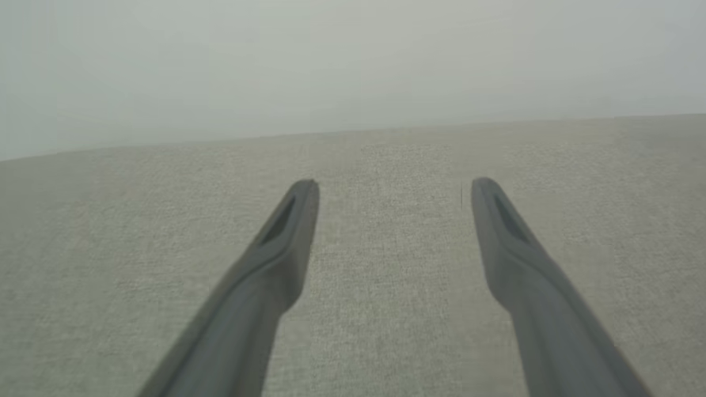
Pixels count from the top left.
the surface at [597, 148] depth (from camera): 33.4 centimeters.
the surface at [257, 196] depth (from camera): 31.1 centimeters.
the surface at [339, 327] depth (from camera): 21.0 centimeters.
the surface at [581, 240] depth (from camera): 23.7 centimeters.
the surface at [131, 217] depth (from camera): 30.5 centimeters.
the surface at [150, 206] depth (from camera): 31.5 centimeters.
